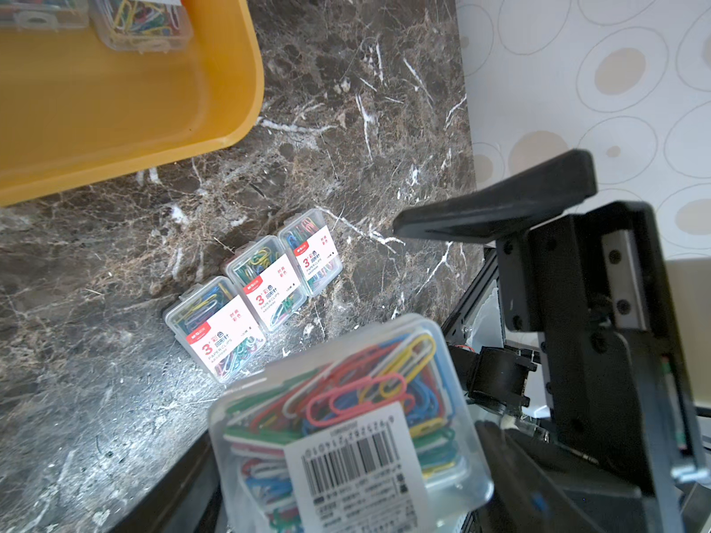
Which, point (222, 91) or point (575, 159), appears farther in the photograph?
point (222, 91)

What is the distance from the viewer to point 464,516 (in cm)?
6.0

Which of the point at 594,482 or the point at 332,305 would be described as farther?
the point at 332,305

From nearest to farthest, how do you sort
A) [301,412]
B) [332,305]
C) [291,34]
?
1. [301,412]
2. [291,34]
3. [332,305]

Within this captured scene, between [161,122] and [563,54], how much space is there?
0.59m

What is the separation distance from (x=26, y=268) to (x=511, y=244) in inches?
10.93

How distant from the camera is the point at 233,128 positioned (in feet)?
0.61

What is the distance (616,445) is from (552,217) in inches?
3.45

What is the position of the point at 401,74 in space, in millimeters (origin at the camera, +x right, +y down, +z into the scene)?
(62, -242, 402)

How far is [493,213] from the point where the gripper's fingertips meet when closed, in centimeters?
9.6

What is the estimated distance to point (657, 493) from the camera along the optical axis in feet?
0.34

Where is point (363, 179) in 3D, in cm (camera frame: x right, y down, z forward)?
(0.9, -10.0, 36.6)

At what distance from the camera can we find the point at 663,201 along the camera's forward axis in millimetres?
498

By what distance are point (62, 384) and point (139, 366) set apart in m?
0.04

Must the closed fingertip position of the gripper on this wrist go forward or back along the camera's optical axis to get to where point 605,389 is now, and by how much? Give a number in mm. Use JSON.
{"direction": "forward", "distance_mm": 25}

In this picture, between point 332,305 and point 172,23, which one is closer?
point 172,23

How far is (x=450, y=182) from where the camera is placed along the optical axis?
1.729 feet

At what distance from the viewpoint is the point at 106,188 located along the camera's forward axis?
19.2cm

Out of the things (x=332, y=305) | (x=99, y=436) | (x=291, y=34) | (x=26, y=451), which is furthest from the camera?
(x=332, y=305)

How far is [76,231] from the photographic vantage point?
18.3cm

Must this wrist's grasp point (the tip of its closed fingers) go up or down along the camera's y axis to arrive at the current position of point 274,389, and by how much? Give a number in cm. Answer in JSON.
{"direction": "up", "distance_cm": 2.0}

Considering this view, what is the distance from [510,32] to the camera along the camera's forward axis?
0.51 meters

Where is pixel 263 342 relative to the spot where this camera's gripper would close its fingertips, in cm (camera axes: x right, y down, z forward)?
(-8.0, 1.2, 16.7)

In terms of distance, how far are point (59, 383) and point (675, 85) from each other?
2.470 ft

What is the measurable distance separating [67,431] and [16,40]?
0.21m

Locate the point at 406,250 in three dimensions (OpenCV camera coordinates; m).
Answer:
(0.076, -0.022, 0.447)

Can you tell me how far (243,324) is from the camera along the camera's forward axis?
242 mm
